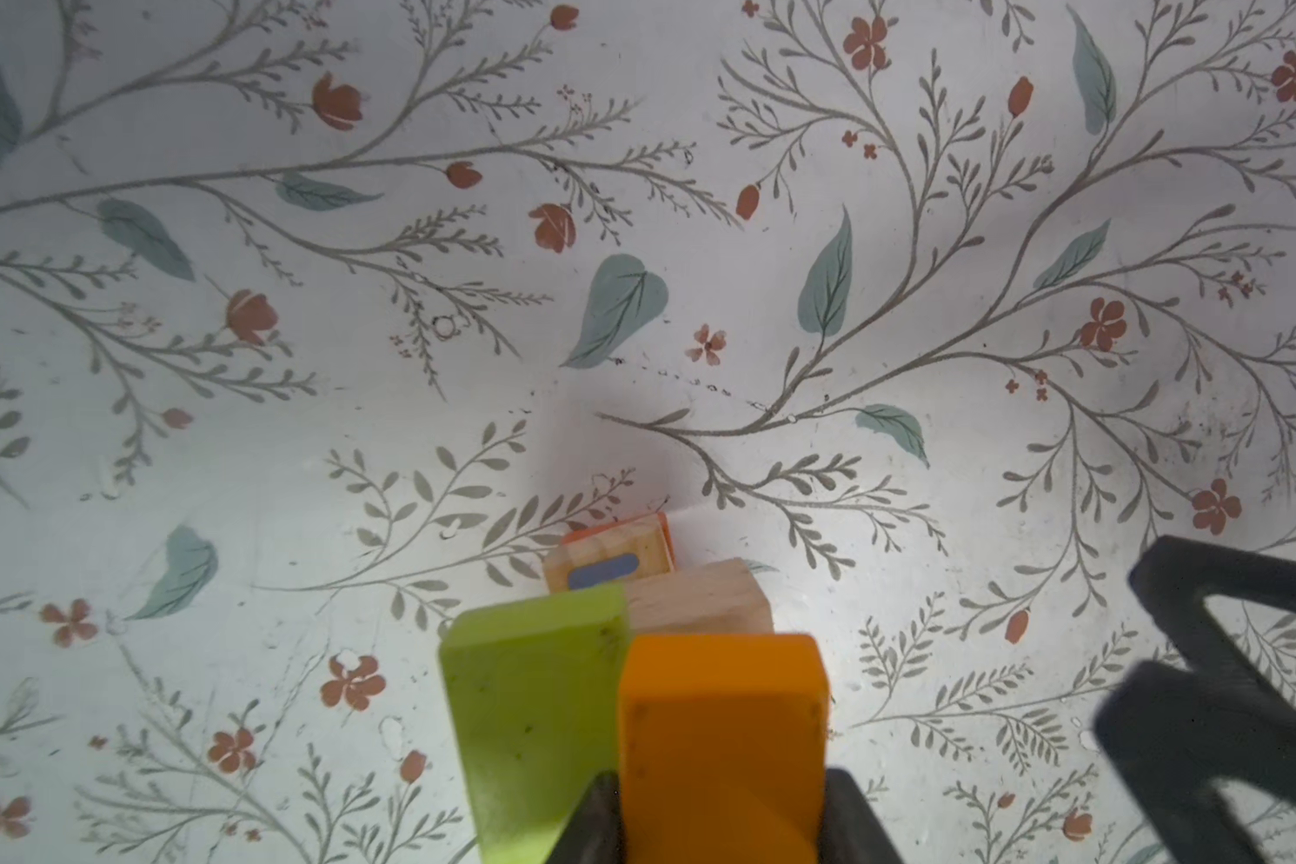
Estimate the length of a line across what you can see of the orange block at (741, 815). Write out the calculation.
True size ≈ 2.8 cm
Edges: (621, 815), (820, 815)
Size in pixels = 820 − 621 = 199 px
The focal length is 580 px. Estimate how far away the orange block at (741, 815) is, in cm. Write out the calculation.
Distance = focal length × true size ÷ size in pixels = 580 × 2.8 ÷ 199 = 8.2 cm
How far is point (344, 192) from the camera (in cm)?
14.6
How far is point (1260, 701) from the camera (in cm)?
8.1
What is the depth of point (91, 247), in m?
0.139
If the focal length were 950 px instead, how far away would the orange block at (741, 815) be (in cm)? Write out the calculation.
Distance = focal length × true size ÷ size in pixels = 950 × 2.8 ÷ 199 = 13.4 cm
